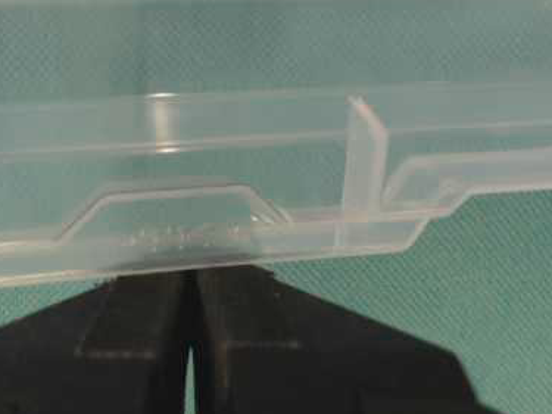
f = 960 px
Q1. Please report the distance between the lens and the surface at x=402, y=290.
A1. 21.1 centimeters

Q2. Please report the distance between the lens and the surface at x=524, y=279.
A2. 21.5 centimeters

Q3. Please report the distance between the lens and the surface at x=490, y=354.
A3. 22.0 centimeters

